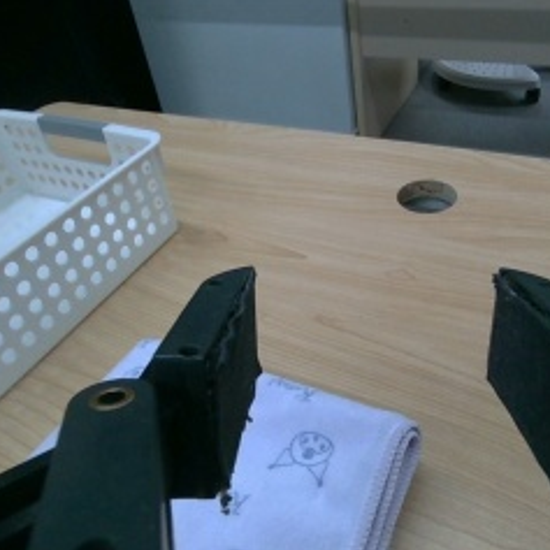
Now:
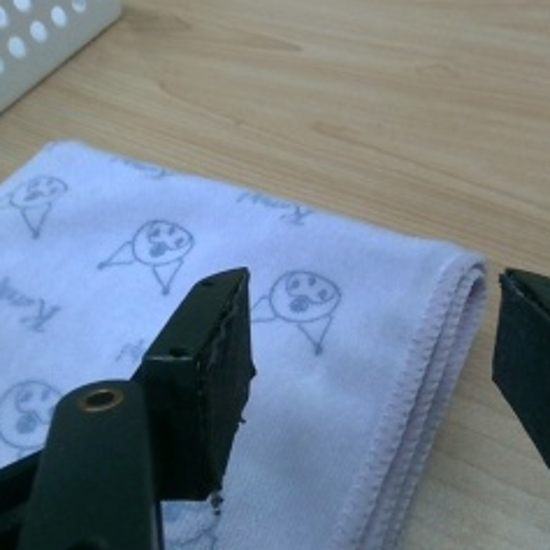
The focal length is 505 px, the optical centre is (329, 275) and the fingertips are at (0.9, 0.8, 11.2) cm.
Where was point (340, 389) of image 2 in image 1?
[333, 507]
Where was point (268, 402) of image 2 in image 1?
[291, 516]
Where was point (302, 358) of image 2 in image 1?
[310, 488]
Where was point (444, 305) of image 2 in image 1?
[391, 454]
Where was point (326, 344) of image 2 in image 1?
[324, 479]
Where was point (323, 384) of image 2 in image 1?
[323, 504]
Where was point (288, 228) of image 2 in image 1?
[300, 403]
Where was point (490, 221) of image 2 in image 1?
[434, 388]
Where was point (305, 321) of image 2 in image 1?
[311, 465]
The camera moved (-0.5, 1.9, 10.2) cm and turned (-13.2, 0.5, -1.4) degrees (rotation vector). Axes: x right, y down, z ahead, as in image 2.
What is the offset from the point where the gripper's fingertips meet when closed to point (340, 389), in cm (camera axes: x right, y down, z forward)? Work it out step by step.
Match in image 1: (333, 507)
Lens distortion: small, but the point shifts too little to triangulate reliably
Estimated depth ≈ 12.1 cm
Right of the camera = (x − centre x) × depth / focal length = (340 − 329) × 12.1 / 505 = 0.3 cm
Down from the camera = (y − centre y) × depth / focal length = (389 − 275) × 12.1 / 505 = 2.7 cm
From the fingertips = (right, down, depth) − fingertips = (0.3, 2.7, 12.1) − (0.9, 0.8, 11.2) = (-0.6, 1.9, 0.9) cm
Would the fingertips close on that exact spot? no
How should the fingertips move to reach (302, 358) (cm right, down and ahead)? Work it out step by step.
Match in image 1: (310, 488)
Lens distortion: small
Corrected for the turn = (310, 488) rotated by (13.2, -0.5, 1.4) degrees = (303, 361)
Parallax in y = 361 − 358 = 3 px, too small to triangulate
Estimated depth ≈ 12.8 cm
Right of the camera = (x − centre x) × depth / focal length = (302 − 329) × 12.8 / 505 = -0.7 cm
Down from the camera = (y − centre y) × depth / focal length = (358 − 275) × 12.8 / 505 = 2.1 cm
From the fingertips = (right, down, depth) − fingertips = (-0.7, 2.1, 12.8) − (0.9, 0.8, 11.2) = (-1.6, 1.3, 1.6) cm
Would the fingertips close on that exact spot? maybe
